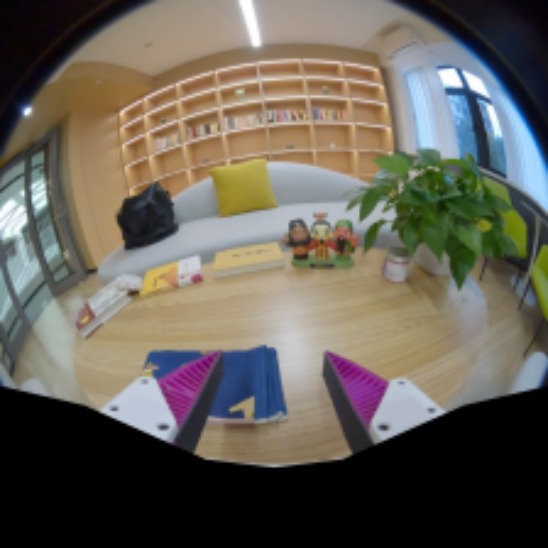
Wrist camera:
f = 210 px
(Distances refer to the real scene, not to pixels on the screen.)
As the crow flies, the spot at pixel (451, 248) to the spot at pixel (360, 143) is 2.9 m.
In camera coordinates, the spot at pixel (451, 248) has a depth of 0.3 m.
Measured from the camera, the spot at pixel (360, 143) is 2.5 m away.
